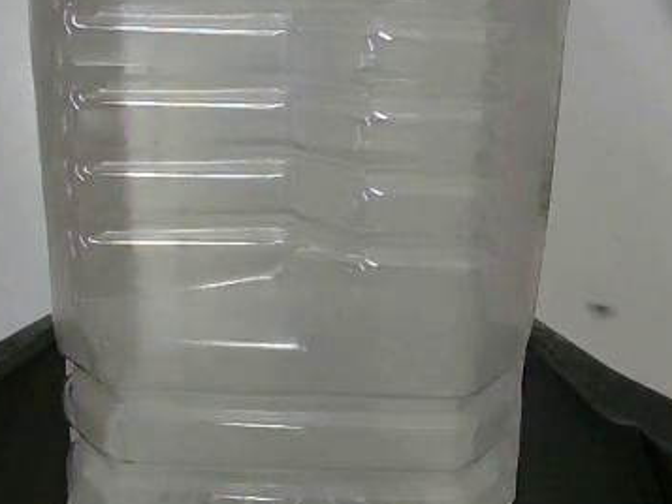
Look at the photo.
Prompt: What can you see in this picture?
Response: A clear, ridged plastic container fills most of the view, with dark shapes low on both sides and a pale grey surface behind.

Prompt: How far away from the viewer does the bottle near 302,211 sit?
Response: 122 mm.

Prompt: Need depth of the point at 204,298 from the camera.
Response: 125 mm.

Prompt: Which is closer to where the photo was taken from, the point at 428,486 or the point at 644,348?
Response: The point at 428,486.

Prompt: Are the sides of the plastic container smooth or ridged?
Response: They are ridged, with several horizontal grooves.

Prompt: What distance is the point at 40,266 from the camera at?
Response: 405 mm.

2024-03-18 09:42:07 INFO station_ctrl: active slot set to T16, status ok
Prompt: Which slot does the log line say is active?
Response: The active slot is T16.

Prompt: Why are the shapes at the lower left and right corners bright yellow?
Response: They aren't yellow; they are dark, almost black.

